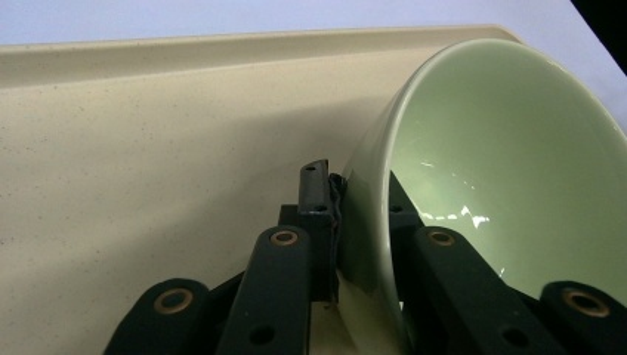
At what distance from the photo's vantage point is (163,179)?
0.113m

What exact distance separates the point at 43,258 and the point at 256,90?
0.316 ft

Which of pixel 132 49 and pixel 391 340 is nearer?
pixel 391 340

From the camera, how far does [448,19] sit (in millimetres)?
250

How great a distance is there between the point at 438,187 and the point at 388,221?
10.4 cm

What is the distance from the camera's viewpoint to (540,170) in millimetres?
139

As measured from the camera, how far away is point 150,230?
0.345 ft

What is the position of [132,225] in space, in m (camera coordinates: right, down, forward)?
(-0.058, 0.016, 0.103)

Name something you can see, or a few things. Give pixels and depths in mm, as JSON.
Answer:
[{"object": "green bowl", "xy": [510, 169], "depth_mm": 148}]

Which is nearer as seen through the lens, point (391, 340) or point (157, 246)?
point (391, 340)

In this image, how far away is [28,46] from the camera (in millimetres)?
101

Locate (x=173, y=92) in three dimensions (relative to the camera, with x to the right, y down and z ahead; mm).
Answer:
(-55, -34, 127)

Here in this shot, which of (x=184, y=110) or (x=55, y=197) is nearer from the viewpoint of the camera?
(x=55, y=197)

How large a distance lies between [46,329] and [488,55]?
154mm

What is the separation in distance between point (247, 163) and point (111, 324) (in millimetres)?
69

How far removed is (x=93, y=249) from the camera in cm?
9.7

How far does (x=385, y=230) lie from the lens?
70mm

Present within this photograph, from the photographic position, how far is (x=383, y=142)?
0.079 meters
